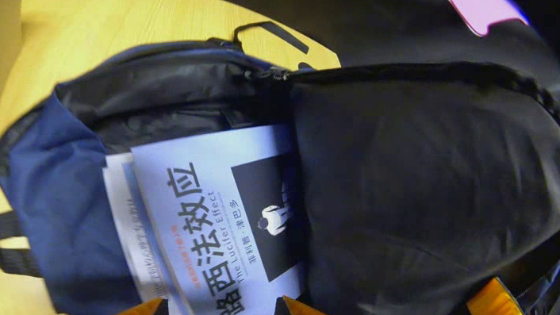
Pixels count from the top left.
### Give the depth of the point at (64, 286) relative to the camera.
around 11.1cm

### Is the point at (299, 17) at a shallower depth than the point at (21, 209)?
no

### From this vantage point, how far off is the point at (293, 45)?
around 46.0cm

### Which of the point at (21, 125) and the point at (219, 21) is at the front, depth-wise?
the point at (21, 125)

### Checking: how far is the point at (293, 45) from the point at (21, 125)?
around 46.6cm

